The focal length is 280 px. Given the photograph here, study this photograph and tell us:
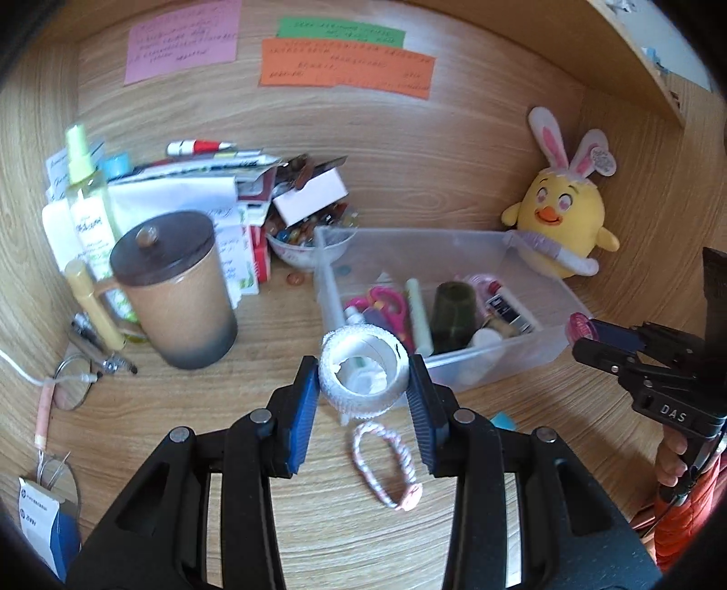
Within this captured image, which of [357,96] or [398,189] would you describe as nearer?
[357,96]

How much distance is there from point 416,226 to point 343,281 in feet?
0.57

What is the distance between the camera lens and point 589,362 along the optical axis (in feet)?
0.48

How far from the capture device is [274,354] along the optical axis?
9.42 inches

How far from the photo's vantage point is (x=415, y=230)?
28.4cm

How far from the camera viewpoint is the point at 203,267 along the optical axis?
0.17m

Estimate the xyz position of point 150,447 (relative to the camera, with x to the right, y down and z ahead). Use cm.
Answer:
(-16.9, 12.2, 14.8)

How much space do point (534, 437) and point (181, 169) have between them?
0.934 ft

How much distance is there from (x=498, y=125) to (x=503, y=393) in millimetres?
366

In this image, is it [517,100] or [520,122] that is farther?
[520,122]

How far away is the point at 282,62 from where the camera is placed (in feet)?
0.72

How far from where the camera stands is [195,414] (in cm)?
18.1

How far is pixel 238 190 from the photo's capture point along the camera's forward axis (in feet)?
0.72

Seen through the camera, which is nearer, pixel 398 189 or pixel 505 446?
pixel 505 446

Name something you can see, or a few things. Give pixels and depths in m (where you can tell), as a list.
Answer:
- clear plastic bin [536, 349]
- white tape roll [363, 379]
- brown lidded mug [177, 290]: 0.155 m
- yellow plush chick [561, 218]: 0.318 m
- spray bottle [88, 204]
- dark green bottle [452, 313]: 0.244 m

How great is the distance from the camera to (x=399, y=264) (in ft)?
1.01

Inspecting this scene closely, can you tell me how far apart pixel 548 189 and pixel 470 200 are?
0.13 m

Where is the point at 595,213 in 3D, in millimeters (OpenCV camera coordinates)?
(341, -118, 293)
